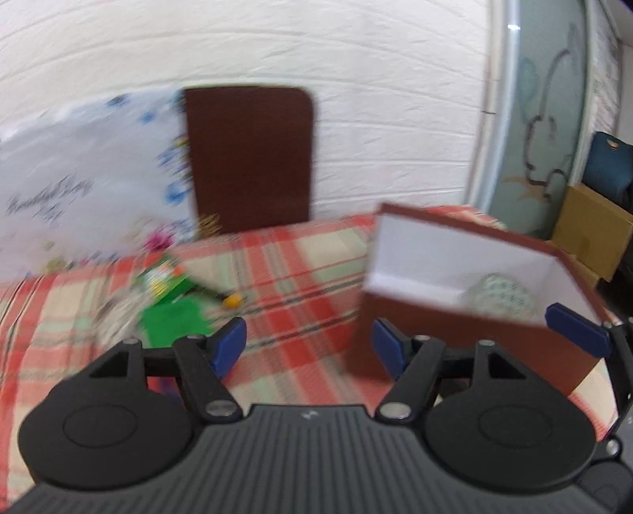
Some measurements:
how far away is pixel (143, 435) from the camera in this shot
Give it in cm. Its depth is about 4.6 centimeters.
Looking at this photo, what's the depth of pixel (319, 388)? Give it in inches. 9.3 inches from the camera.
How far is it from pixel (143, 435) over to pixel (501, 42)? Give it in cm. Straight line: 87.2 centimeters.
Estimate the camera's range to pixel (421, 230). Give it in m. 0.323 meters or so.
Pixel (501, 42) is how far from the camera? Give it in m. Looks like 0.462 meters.
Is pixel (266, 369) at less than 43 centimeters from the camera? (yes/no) yes
